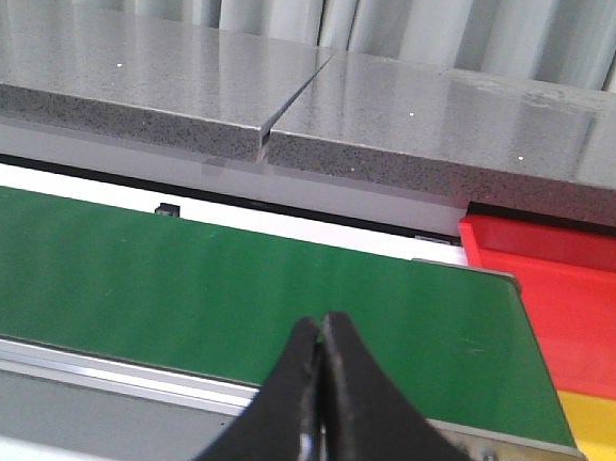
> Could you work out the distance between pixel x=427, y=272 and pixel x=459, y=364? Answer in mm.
90 mm.
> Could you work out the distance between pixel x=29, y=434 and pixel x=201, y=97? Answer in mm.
408 mm.
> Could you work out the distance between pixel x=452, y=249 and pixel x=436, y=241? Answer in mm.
20 mm.
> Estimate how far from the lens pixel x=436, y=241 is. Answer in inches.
22.4 in.
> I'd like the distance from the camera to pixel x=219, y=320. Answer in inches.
11.8 in.
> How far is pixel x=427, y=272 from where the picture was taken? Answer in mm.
371 mm.
